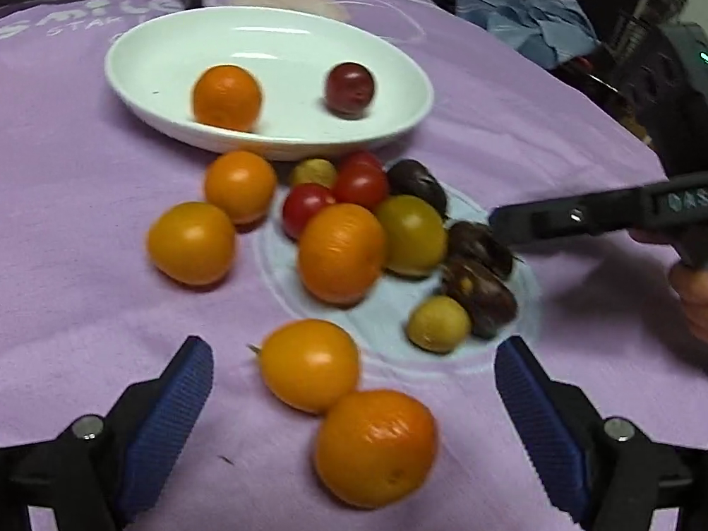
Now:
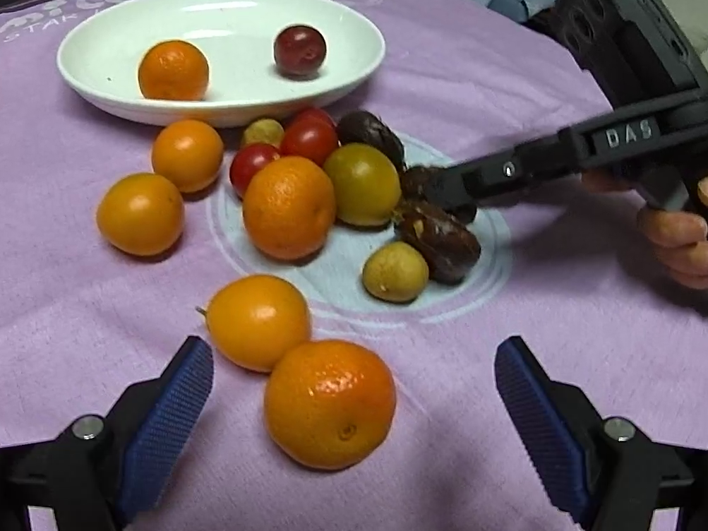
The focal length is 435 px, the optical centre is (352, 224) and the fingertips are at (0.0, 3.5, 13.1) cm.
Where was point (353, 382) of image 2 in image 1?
[407, 432]
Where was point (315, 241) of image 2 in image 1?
[364, 288]
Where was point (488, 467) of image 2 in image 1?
[510, 512]
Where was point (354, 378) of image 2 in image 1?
[408, 429]
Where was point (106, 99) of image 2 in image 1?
[155, 115]
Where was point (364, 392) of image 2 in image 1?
[414, 440]
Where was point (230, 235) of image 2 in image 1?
[277, 272]
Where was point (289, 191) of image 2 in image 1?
[347, 240]
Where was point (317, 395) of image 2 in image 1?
[374, 443]
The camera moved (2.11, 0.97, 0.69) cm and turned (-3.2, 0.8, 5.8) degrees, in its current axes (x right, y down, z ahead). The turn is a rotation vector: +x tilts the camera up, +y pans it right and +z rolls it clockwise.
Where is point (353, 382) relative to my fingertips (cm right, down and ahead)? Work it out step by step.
Match in image 1: (407, 432)
Lens distortion: too large to triangulate
Depth by eye ≈ 12.4 cm
Right of the camera ≈ 0.0 cm
Down from the camera ≈ 4.7 cm
Offset = (right, down, depth) - fingertips = (0.0, 4.7, 12.4) - (0.0, 3.5, 13.1) = (0.0, 1.2, -0.7) cm
Between the fingers? maybe
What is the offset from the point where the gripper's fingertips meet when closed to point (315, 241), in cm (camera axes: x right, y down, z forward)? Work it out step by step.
Match in image 1: (364, 288)
Lens distortion: small
With the camera's turn undone = (364, 288) rotated by (3.2, -0.8, -5.8) degrees = (363, 262)
Disparity in x = 363 - 315 = 48 px
Pixels from centre = 363 - 352 = 11 px
Depth = (focal length * move right - pixels from centre * move ahead) / disparity = (435 * 2.11 - 11 * 0.69) / 48 = (917.85 - 7.59) / 48 = 910.26 / 48 = 19.0 cm
Right of the camera = (x - centre x) * depth / focal length = (315 - 352) * 19.0 / 435 = -1.6 cm
Down from the camera = (y - centre y) * depth / focal length = (241 - 224) * 19.0 / 435 = 0.7 cm
Offset = (right, down, depth) - fingertips = (-1.6, 0.7, 19.0) - (0.0, 3.5, 13.1) = (-1.6, -2.8, 5.9) cm
Between the fingers? no
